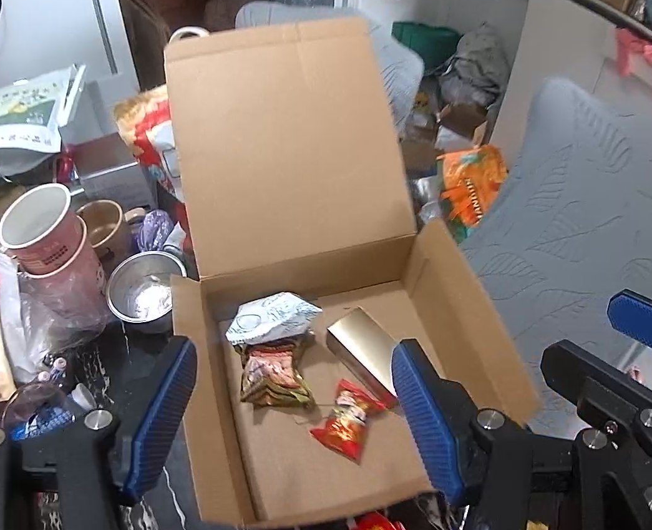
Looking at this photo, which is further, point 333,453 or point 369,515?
point 333,453

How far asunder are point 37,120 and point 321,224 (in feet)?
1.535

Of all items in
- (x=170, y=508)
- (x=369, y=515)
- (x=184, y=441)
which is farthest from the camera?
(x=184, y=441)

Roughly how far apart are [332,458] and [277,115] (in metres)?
0.342

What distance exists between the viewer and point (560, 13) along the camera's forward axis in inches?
40.09

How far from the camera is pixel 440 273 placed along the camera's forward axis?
1.225ft

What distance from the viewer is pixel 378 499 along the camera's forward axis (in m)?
0.273

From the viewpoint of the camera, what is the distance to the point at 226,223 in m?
0.355

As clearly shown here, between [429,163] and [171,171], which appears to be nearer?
[171,171]

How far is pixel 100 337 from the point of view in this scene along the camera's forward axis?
0.400 meters

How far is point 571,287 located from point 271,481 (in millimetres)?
538

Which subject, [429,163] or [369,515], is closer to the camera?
[369,515]

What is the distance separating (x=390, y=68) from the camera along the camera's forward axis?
471mm

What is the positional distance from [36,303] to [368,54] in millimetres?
424

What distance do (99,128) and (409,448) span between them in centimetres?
50.6

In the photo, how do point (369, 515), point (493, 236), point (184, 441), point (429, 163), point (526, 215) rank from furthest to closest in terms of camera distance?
point (429, 163), point (493, 236), point (526, 215), point (184, 441), point (369, 515)

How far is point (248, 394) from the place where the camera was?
1.089 ft

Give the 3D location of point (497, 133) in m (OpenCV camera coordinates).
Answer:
(0.818, -0.597, 1.599)

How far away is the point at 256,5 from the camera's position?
62.4 centimetres

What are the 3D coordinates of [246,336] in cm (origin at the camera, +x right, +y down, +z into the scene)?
(-7.1, 6.5, 33.8)

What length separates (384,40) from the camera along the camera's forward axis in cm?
50.9

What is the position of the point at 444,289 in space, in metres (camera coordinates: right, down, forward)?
(0.119, 0.026, 0.372)

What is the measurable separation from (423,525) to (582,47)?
5.048 feet
